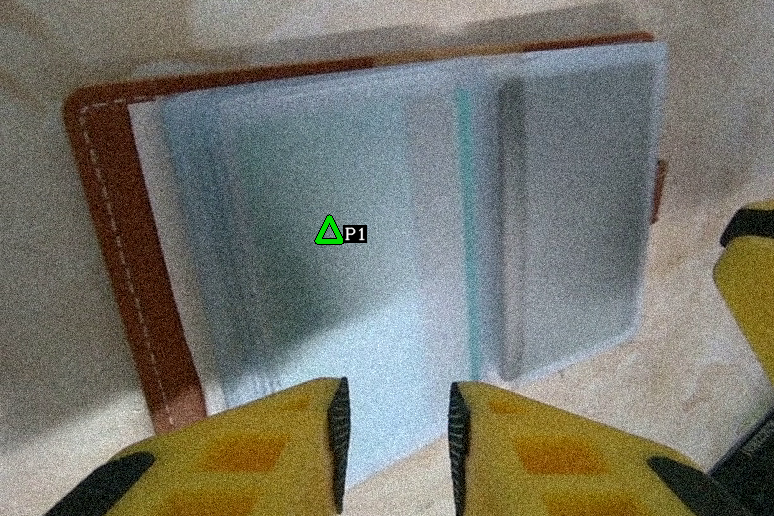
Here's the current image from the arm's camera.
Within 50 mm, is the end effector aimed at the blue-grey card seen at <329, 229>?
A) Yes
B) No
A
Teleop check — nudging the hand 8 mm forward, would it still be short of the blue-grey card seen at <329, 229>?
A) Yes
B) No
A
